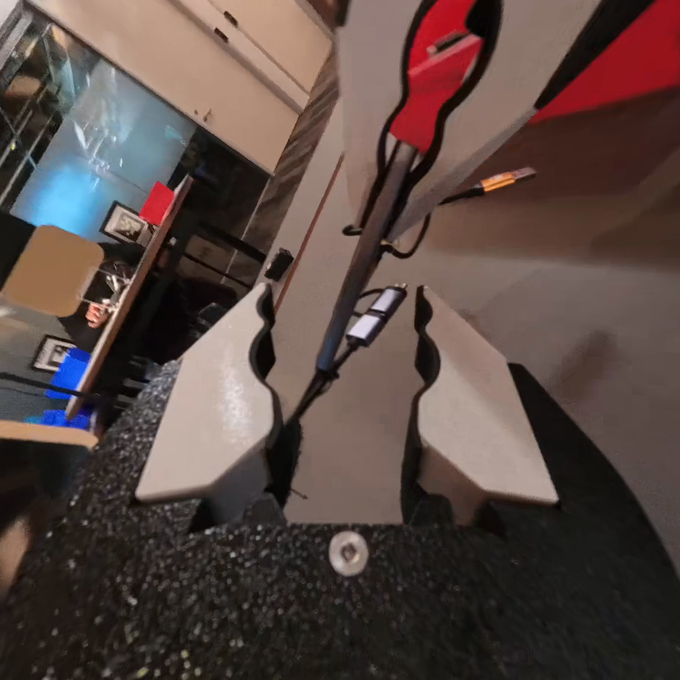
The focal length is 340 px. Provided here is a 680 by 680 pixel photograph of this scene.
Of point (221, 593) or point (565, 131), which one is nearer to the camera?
point (221, 593)

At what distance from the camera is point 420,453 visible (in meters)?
0.073

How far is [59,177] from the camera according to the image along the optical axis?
301.6cm

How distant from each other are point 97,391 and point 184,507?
6.070 ft

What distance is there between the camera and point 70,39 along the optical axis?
2906 millimetres

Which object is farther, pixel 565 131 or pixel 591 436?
pixel 565 131

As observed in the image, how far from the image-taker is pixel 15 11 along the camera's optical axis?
265.0 cm

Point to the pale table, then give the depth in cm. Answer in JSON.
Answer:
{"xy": [594, 353], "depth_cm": 19.7}

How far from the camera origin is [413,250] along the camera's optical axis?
0.348 meters

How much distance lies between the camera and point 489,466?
67 millimetres

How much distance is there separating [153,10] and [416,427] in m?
4.895

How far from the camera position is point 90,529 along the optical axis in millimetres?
59

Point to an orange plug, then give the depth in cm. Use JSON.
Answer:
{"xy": [503, 180], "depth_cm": 28.6}

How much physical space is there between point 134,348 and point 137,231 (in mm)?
1215

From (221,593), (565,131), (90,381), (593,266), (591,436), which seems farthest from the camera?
(90,381)

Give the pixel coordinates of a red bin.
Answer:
(637, 29)

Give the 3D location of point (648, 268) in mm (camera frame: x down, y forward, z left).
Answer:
(-42, 190, -181)

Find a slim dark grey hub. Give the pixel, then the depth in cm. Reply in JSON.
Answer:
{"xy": [352, 288], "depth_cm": 13.8}

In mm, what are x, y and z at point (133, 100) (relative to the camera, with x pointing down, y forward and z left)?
(-2389, 3222, 2039)

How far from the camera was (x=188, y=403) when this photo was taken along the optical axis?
81 millimetres
